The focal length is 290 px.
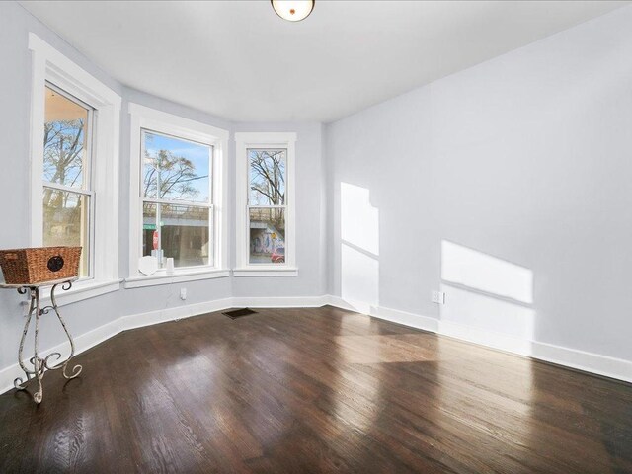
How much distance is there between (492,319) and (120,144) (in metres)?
4.26

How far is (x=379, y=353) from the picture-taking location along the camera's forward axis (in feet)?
8.63

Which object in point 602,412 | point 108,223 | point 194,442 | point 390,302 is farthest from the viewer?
point 390,302

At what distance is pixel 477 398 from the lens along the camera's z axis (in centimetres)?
190

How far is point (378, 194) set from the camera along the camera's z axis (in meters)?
3.73

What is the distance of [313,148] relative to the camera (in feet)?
14.0

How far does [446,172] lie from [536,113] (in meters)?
0.87

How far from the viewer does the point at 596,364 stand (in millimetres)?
2213

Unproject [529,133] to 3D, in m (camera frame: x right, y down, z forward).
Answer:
(1.87, -0.90, 2.53)

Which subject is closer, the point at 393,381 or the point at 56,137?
the point at 393,381

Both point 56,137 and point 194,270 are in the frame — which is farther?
point 194,270

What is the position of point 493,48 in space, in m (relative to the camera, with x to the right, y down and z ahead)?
(1.58, -1.68, 2.58)

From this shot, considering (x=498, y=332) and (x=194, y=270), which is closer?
(x=498, y=332)

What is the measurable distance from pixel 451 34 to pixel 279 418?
3.11 metres

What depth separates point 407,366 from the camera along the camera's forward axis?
234 centimetres

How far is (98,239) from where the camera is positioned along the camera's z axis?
9.83ft

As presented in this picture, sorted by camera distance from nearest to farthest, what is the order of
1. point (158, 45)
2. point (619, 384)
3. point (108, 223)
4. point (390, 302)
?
point (619, 384) → point (158, 45) → point (108, 223) → point (390, 302)

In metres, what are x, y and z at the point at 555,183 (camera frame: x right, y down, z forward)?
(1.99, -0.45, 2.40)

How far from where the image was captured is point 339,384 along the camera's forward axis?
2.06 metres

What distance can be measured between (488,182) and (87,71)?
3.94m

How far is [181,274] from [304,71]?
279cm

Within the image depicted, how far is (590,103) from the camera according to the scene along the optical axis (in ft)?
7.38

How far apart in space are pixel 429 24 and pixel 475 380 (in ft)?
8.99
